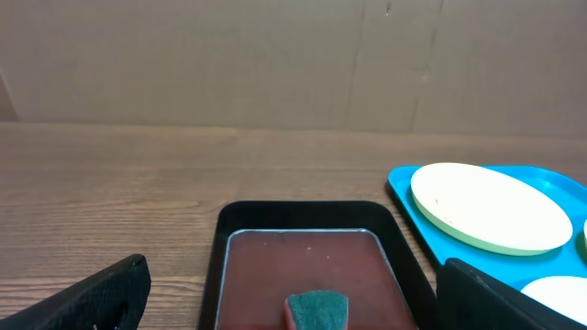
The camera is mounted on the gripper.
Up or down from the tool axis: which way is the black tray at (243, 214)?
down
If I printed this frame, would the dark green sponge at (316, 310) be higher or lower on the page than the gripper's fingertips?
lower
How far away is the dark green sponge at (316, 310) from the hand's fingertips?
16.3 cm
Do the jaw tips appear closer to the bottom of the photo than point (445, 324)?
no
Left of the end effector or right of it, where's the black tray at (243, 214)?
left
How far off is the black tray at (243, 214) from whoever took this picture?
33.4 cm
